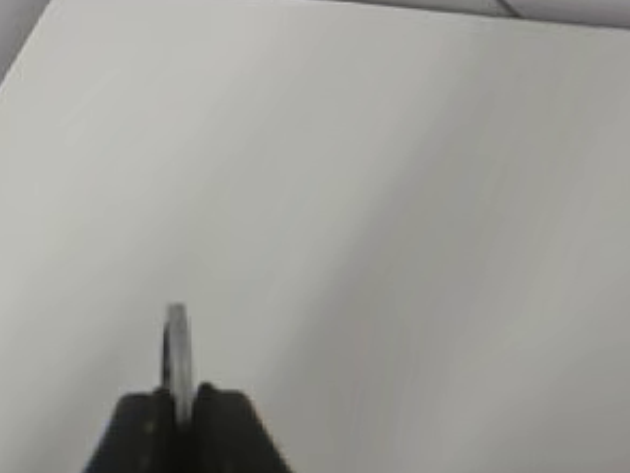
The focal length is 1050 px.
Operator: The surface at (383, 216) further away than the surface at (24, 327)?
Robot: no
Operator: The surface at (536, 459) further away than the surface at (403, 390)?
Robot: no
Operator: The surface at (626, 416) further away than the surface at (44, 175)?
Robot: no
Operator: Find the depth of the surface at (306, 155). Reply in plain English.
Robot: Looking through the camera, the surface at (306, 155) is about 40.7 cm away.
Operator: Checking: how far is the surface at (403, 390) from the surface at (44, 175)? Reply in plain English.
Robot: The surface at (403, 390) and the surface at (44, 175) sit about 32.8 cm from each other.
